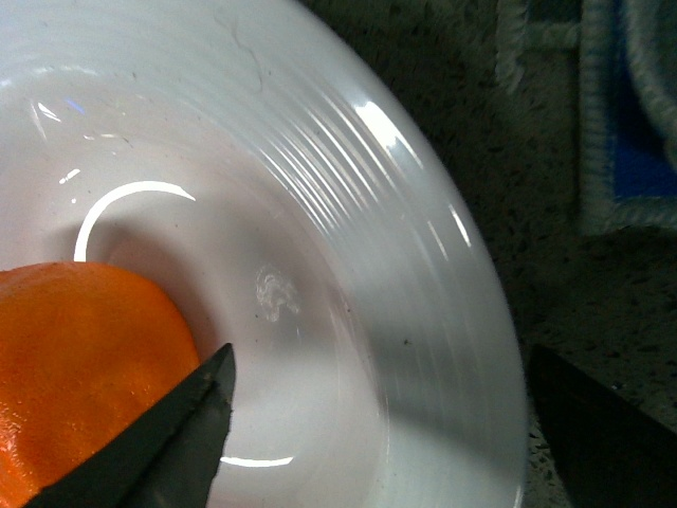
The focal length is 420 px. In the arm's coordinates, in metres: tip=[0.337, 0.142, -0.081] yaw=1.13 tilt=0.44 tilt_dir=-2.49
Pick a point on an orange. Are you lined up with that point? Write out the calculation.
Orange: at (97, 343)
Going straight down, the gripper lands at: (371, 353)
Offset right in the image ≈ -0.067 m
Offset up in the image ≈ -0.003 m
Image right, in the arm's axes = (cos(yaw), sin(yaw)) = (cos(1.13), sin(1.13)) = (0.427, 0.904)
Image up, in the arm's axes = (-sin(yaw), cos(yaw)) = (-0.904, 0.427)
Move = offset right × image right + offset up × image up = -0.067 × (0.427, 0.904) + (-0.003) × (-0.904, 0.427) = (-0.026, -0.062) m
Target = tip + move = (0.337, 0.142) + (-0.026, -0.062) = (0.311, 0.080) m
Length of the move = √((-0.026)² + (-0.062)²) = 0.067 m
Lined up (within 0.02 m)? 0.067 ≥ 0.02, so no
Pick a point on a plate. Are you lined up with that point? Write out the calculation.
Plate: at (207, 147)
Going straight down, the gripper lands at: (371, 353)
Offset right in the image ≈ -0.044 m
Offset up in the image ≈ 0.046 m
Image right, in the arm's axes = (cos(yaw), sin(yaw)) = (cos(1.13), sin(1.13)) = (0.427, 0.904)
Image up, in the arm's axes = (-sin(yaw), cos(yaw)) = (-0.904, 0.427)
Move = offset right × image right + offset up × image up = -0.044 × (0.427, 0.904) + 0.046 × (-0.904, 0.427) = (-0.060, -0.020) m
Target = tip + move = (0.337, 0.142) + (-0.060, -0.020) = (0.277, 0.122) m
Length of the move = √((-0.060)² + (-0.020)²) = 0.063 m
Lined up (within 0.02 m)? 0.063 ≥ 0.02, so no
